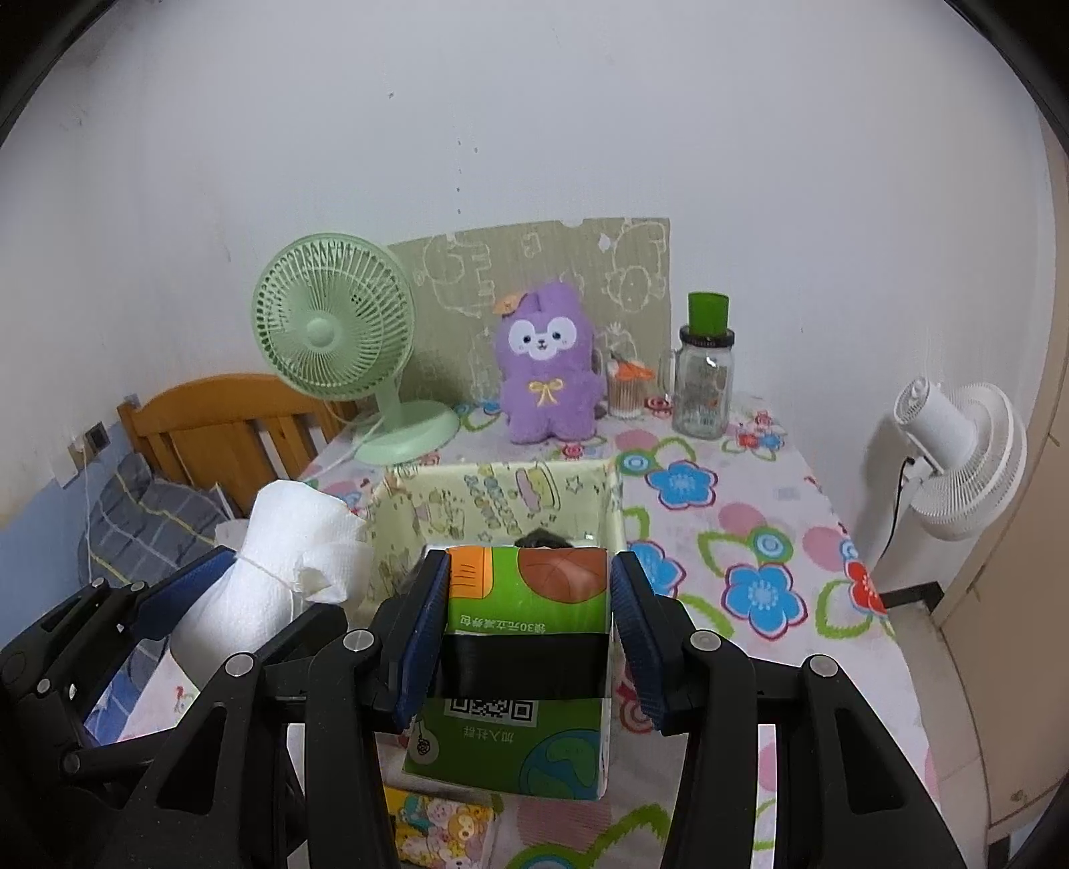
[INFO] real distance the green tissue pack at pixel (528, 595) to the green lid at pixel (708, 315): 44.4 cm
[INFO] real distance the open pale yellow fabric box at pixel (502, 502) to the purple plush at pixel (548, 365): 23.4 cm
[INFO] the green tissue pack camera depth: 10.6 cm
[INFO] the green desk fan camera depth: 41.0 cm
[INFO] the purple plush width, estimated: 12.7 cm
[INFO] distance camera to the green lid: 43.8 cm
